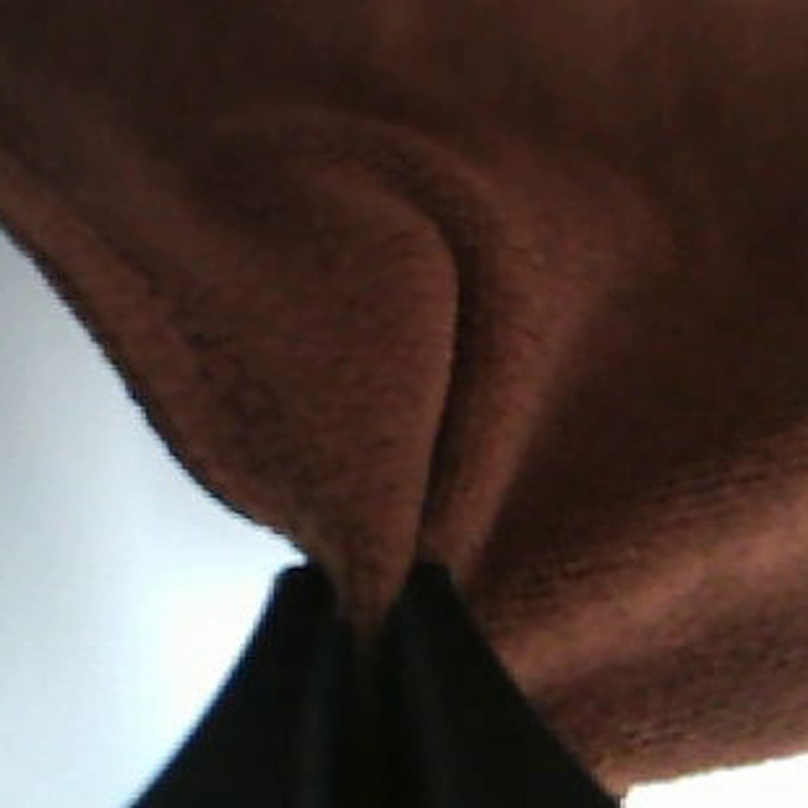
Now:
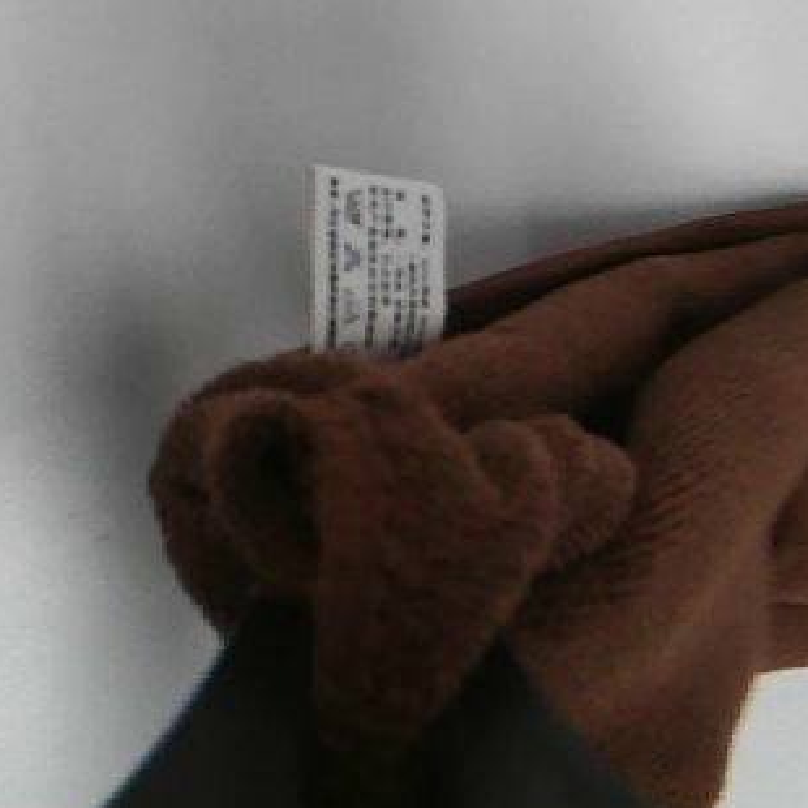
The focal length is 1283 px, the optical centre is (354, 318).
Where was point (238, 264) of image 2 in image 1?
out of view
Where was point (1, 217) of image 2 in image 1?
out of view
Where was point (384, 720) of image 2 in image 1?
on the gripper
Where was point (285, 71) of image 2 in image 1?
out of view
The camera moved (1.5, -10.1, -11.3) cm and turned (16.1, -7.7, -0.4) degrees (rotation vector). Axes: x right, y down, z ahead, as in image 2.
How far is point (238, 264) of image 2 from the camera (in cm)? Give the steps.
In image 1: out of view, so can't triangulate
Estimated depth ≈ 28.2 cm
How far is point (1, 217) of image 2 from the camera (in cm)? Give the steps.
In image 1: out of view, so can't triangulate
Estimated depth ≈ 27.2 cm
